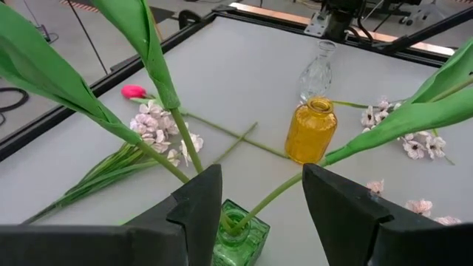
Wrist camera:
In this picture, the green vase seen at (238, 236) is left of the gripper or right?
left
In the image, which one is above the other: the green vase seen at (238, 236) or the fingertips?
the fingertips
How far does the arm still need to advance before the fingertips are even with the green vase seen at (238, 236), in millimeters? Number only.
70
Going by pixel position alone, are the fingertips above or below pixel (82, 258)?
above
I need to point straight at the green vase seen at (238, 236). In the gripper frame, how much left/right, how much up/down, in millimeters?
left: 10; down: 99
